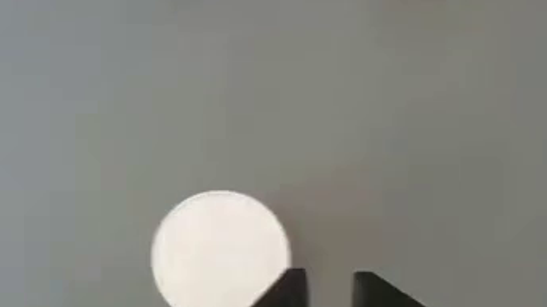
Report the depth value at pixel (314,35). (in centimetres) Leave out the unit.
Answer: 24.1
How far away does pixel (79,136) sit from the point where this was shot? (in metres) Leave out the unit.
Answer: 0.242
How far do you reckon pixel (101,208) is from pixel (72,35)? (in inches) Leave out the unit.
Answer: 3.2
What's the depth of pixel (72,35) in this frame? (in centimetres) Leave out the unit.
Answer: 24.8
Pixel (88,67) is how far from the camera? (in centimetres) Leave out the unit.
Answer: 24.5
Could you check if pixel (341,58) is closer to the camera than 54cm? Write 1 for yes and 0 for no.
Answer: 1
